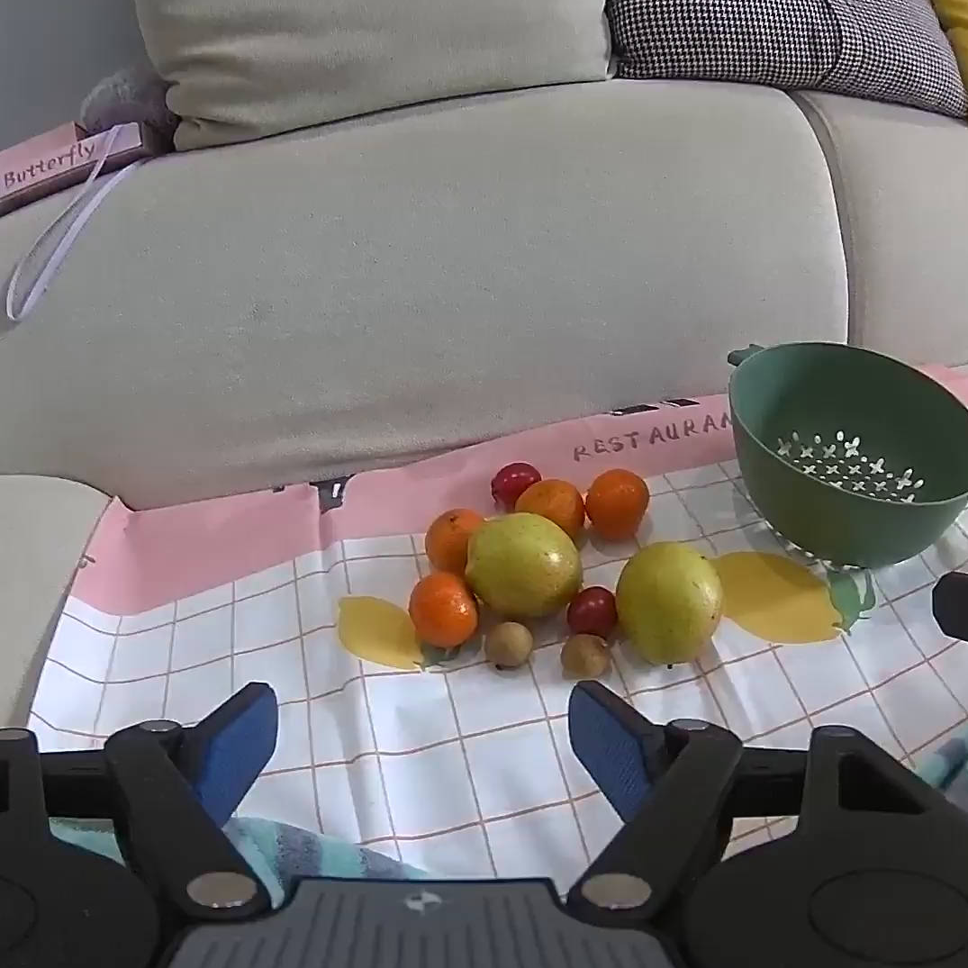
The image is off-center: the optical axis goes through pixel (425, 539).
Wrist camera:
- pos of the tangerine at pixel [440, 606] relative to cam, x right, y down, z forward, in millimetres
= 9, 41, 383
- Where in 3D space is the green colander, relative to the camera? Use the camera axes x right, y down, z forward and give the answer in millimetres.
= 351, -60, 457
